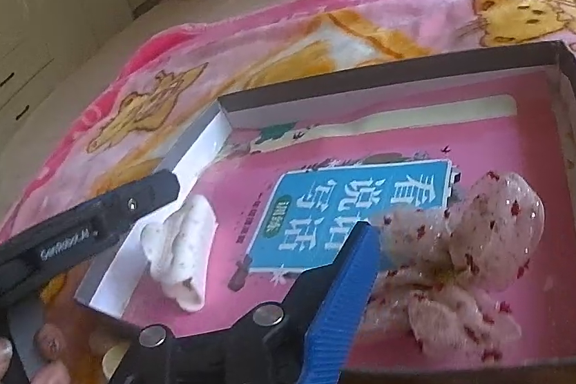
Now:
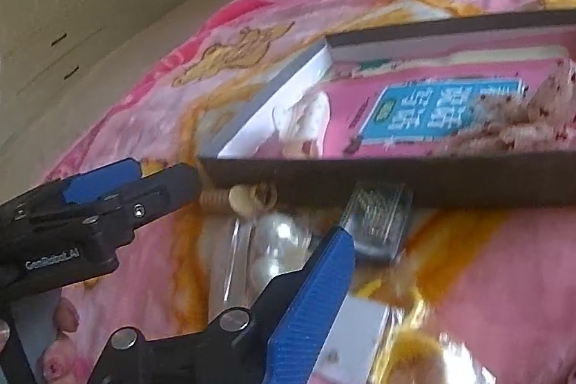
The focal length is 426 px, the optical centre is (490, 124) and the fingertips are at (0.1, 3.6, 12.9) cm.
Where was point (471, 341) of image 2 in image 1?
out of view
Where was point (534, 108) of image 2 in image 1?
[459, 249]
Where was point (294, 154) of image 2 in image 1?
[175, 294]
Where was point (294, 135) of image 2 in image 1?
[167, 269]
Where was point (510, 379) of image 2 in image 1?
out of view
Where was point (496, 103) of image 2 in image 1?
[407, 235]
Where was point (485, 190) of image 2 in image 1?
out of view
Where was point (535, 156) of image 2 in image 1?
[461, 373]
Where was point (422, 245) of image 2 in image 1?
out of view
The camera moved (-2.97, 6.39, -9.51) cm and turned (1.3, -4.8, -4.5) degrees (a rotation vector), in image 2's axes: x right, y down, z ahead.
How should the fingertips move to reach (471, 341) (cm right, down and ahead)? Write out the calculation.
In image 1: out of view, so can't triangulate
Depth by eye ≈ 17.1 cm
Right of the camera ≈ -0.8 cm
Down from the camera ≈ 9.6 cm
From the fingertips = (right, down, depth) − fingertips = (-0.8, 9.6, 17.1) − (0.1, 3.6, 12.9) = (-0.9, 6.0, 4.2) cm
Would the fingertips close on that exact spot? no
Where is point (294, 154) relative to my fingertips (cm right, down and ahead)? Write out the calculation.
In image 1: (175, 294)
Lens distortion: too large to triangulate
Depth by eye ≈ 28.5 cm
Right of the camera ≈ -14.2 cm
Down from the camera ≈ 2.1 cm
From the fingertips = (right, down, depth) − fingertips = (-14.2, 2.1, 28.5) − (0.1, 3.6, 12.9) = (-14.3, -1.5, 15.6) cm
Would the fingertips close on that exact spot? no
